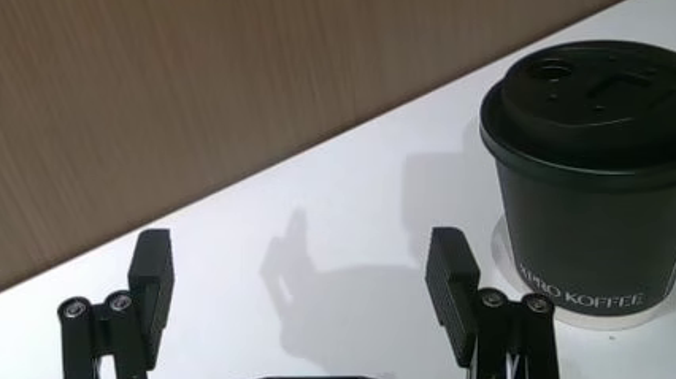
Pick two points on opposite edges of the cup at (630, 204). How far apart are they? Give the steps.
Real size ~ 11.6 cm
Edges: (585, 42), (658, 305)
Size in the image = sqrt((658 - 585)**2 + (305 - 42)**2) = 273 px
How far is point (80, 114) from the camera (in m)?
0.365
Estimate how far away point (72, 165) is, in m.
0.374
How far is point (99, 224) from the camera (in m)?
0.397
